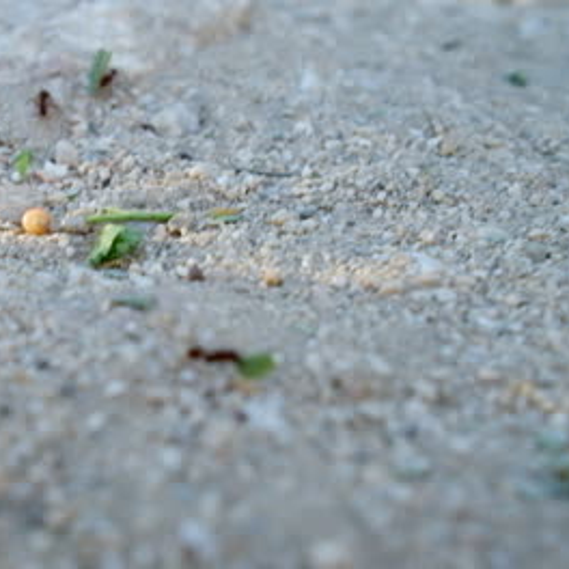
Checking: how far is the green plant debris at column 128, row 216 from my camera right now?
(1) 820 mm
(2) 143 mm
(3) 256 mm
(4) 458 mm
(3) 256 mm

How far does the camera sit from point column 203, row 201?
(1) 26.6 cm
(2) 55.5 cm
(1) 26.6 cm

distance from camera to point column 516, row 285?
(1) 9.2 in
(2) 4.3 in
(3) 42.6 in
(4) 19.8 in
(1) 9.2 in

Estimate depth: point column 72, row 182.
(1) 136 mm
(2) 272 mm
(2) 272 mm

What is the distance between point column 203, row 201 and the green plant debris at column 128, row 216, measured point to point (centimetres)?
1.7 cm.

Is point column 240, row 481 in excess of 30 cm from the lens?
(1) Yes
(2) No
(2) No

